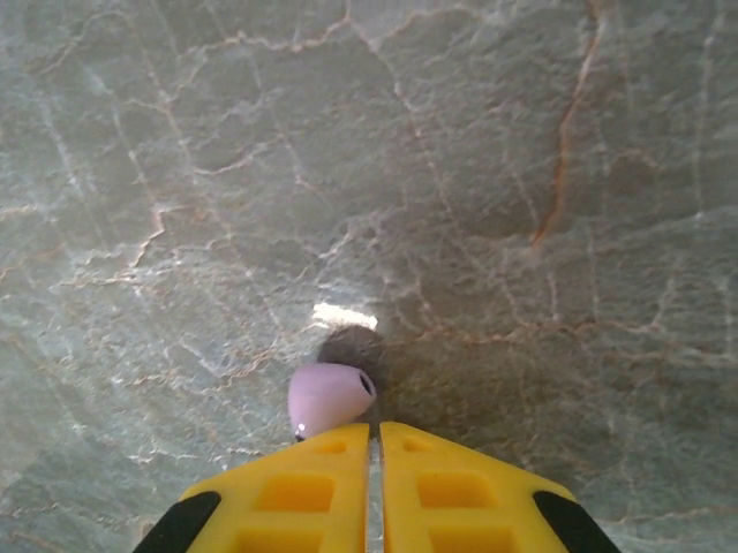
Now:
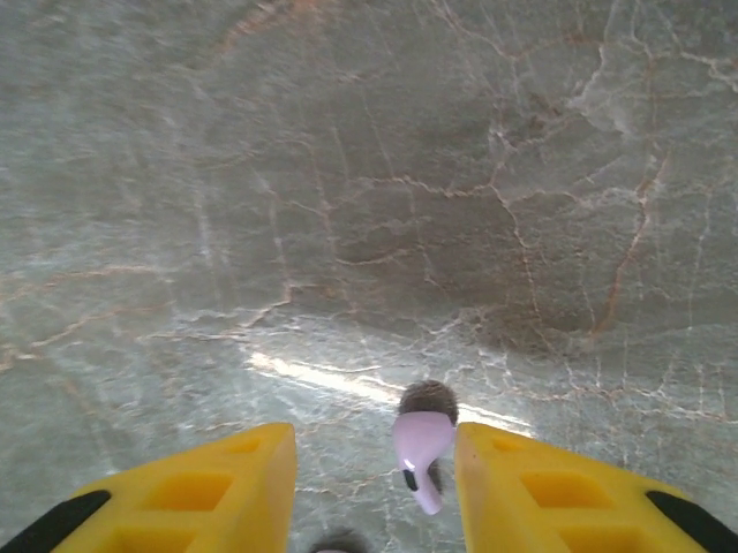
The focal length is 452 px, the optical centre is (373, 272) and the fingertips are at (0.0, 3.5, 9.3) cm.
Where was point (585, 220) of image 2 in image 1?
[496, 49]
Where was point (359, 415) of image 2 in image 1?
[267, 366]
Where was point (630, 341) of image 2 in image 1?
[597, 247]
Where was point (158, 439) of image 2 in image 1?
[100, 394]
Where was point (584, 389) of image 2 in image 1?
[535, 326]
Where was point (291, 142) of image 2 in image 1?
[106, 15]
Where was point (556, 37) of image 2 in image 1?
out of view
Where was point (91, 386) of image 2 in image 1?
[33, 340]
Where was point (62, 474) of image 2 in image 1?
[43, 427]
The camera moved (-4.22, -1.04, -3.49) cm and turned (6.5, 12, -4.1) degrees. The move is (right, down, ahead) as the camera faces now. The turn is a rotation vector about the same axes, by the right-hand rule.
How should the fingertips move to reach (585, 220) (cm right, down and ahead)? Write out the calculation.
Match in image 1: (496, 49)
Lens distortion: small
Without the rotation = (496, 49) rotated by (-6.5, -12, 4.1) degrees = (408, 122)
Shift in x = 408 - 585 = -177 px
Pixels from centre = 408 - 373 = 35 px
Depth = (focal length * move right - pixels from centre * move ahead) / shift = (452 * (-4.22) - 35 * (-3.49)) / (-177) = (-1907.44 - (-122.15)) / (-177) = -1785.29 / (-177) = 10.1 cm
Right of the camera = (x - centre x) * depth / focal length = (585 - 373) * 10.1 / 452 = 4.7 cm
Down from the camera = (y - centre y) * depth / focal length = (220 - 272) * 10.1 / 452 = -1.2 cm
From the fingertips = (right, down, depth) - fingertips = (4.7, -1.2, 10.1) - (0.0, 3.5, 9.3) = (4.7, -4.7, 0.8) cm
Between the fingers? no
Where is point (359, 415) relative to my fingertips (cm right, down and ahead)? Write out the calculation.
Match in image 1: (267, 366)
Lens distortion: small
Without the rotation = (267, 366) rotated by (-6.5, -12, 4.1) degrees = (146, 419)
Shift in x = 146 - 359 = -213 px
Pixels from centre = 146 - 373 = -227 px
Depth = (focal length * move right - pixels from centre * move ahead) / shift = (452 * (-4.22) - (-227) * (-3.49)) / (-213) = (-1907.44 - 792.23) / (-213) = -2699.67 / (-213) = 12.7 cm
Right of the camera = (x - centre x) * depth / focal length = (359 - 373) * 12.7 / 452 = -0.4 cm
Down from the camera = (y - centre y) * depth / focal length = (415 - 272) * 12.7 / 452 = 4.0 cm
From the fingertips = (right, down, depth) - fingertips = (-0.4, 4.0, 12.7) - (0.0, 3.5, 9.3) = (-0.4, 0.5, 3.4) cm
Between the fingers? no
